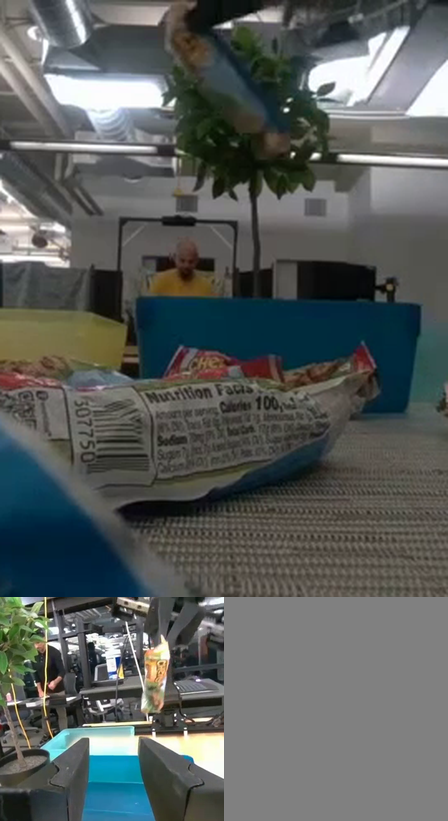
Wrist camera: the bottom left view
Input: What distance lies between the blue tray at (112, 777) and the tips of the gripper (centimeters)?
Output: That's about 40.7 centimeters.
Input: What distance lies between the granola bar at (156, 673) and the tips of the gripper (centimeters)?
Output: That's about 16.4 centimeters.
